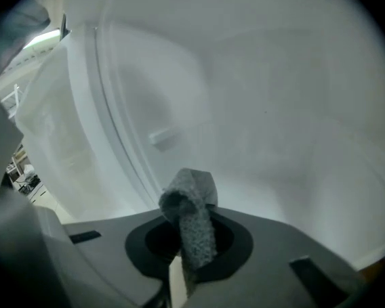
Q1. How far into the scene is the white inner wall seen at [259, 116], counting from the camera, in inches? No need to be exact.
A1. 5 inches

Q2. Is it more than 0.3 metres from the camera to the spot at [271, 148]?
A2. no

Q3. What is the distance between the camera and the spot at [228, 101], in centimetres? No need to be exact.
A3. 15 centimetres

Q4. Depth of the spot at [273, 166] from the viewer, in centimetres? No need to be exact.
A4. 14 centimetres

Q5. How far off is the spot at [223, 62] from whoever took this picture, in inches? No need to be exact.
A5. 5 inches

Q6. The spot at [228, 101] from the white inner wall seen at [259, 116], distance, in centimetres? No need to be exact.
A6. 5 centimetres

